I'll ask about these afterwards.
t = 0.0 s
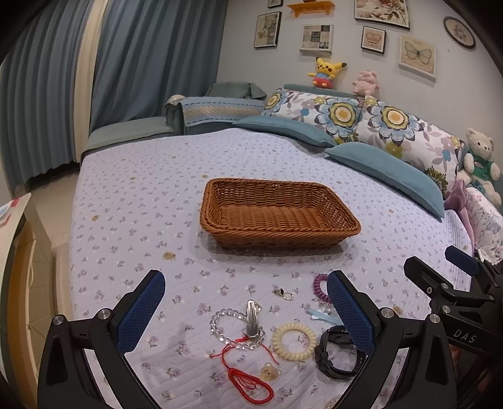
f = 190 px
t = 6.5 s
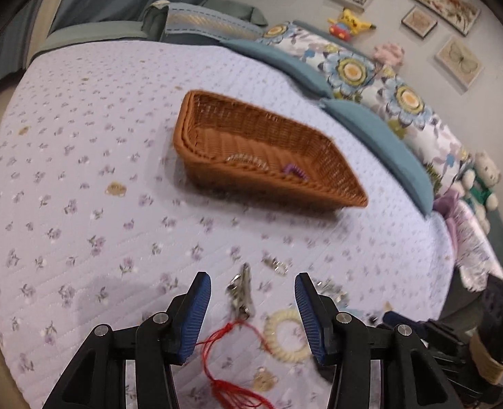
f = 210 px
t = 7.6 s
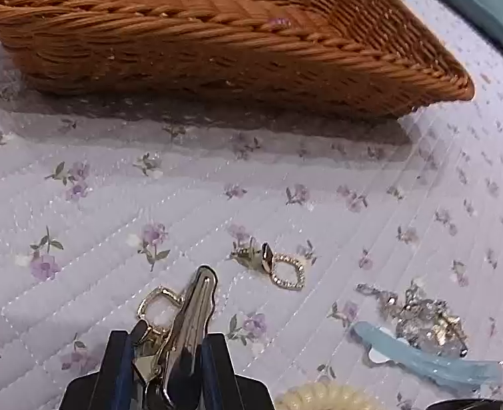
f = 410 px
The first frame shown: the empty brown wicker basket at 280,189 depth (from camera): 45 cm
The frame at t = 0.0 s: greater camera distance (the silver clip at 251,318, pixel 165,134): pixel 165,134
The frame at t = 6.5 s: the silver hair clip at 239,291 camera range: 18 cm
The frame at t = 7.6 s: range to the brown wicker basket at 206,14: 15 cm
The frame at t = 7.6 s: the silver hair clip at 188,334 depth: 13 cm
